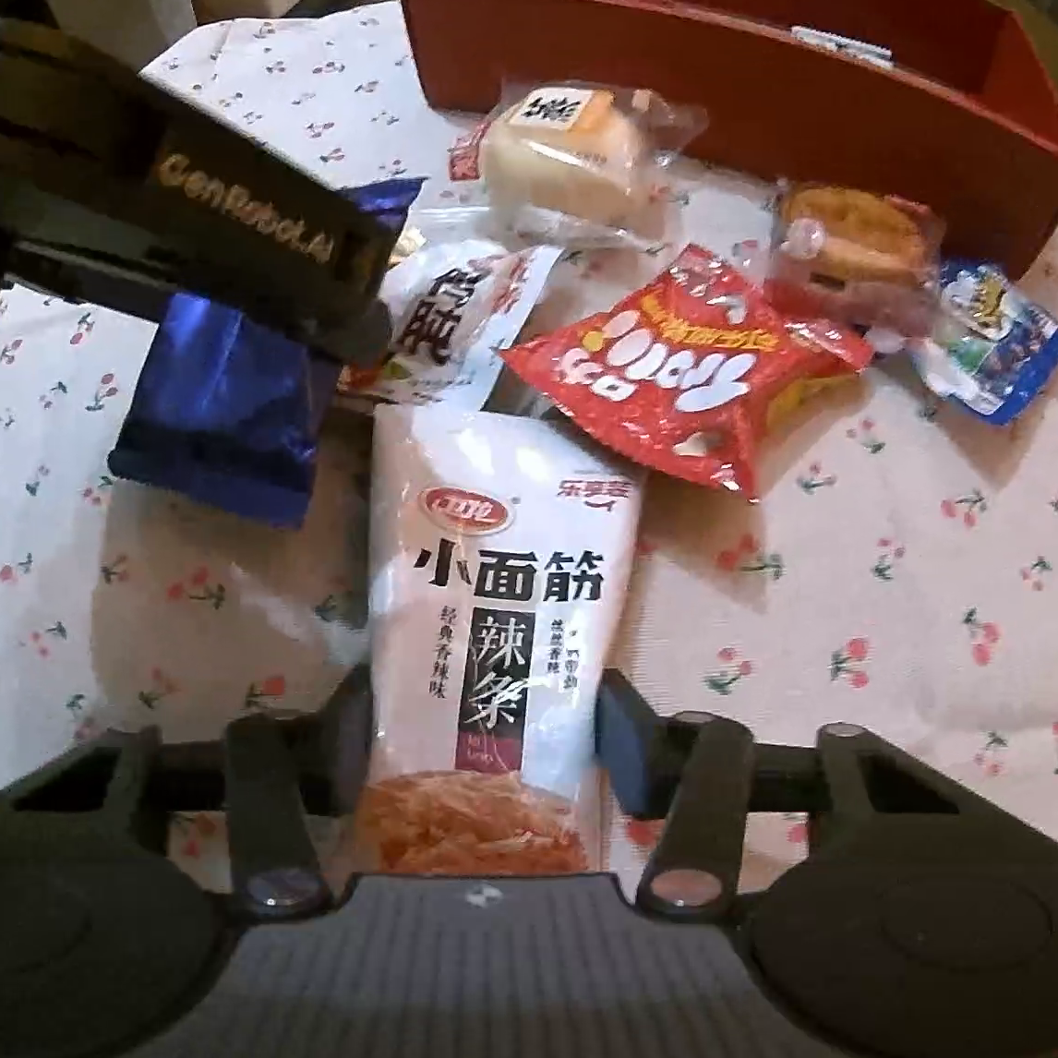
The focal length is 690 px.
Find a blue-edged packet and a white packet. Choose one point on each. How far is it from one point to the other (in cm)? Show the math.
Blue-edged packet: at (991, 354), depth ≈ 17.4 cm
White packet: at (504, 521), depth ≈ 15.2 cm
Gap across the image ≈ 17.0 cm
Depth gap = 17.4 - 15.2 = 2.2 cm
Distance = √(gap across the image² + depth gap²) = √(17.0² + 2.2²) = 17.1 cm
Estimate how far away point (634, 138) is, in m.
0.206
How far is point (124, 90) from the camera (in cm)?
6.0
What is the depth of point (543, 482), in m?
0.161
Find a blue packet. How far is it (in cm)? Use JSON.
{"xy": [233, 400], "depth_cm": 16.3}
